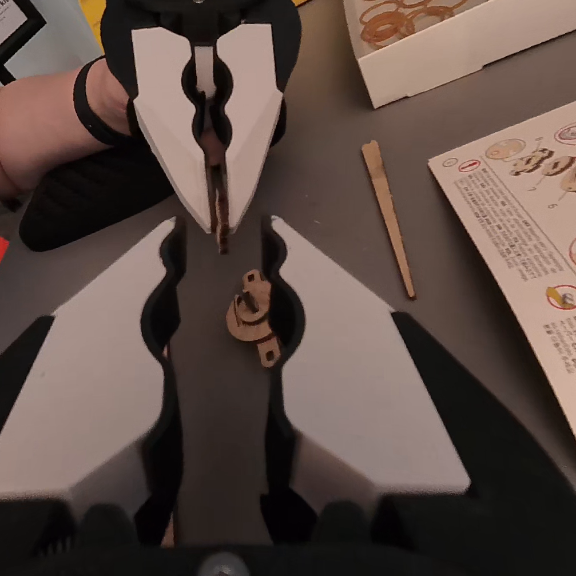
What is the distance between the camera and the small wooden assembly at pixel (249, 317), in millimeters? Answer in a sentence.
It's 197 millimeters away.
What is the distance between the camera and the spot at pixel (545, 129), in millimeters? Answer in a sentence.
It's 207 millimeters away.
What is the distance between the camera and the spot at pixel (10, 183), in millimeters? Answer in a sentence.
It's 400 millimeters away.
What is the distance between the camera and the spot at pixel (396, 305), in millimeters? Answer in a sentence.
It's 191 millimeters away.
What is the distance between the camera and the spot at pixel (426, 154), in millimeters? Answer in a sentence.
It's 233 millimeters away.
What is the distance between the camera and the spot at pixel (54, 32), in millimeters? Answer in a sentence.
It's 2096 millimeters away.
Not the pixel distance, the real one: how far is the small wooden assembly at pixel (249, 317) from the spot at pixel (426, 154), in millimeters? Tell me briefly.
Around 120 millimeters.
Report the point-to-point distance between the spot at pixel (545, 129) and the spot at pixel (72, 72). I need it in millimeters. Tell me briefly.
Somewhere around 326 millimeters.
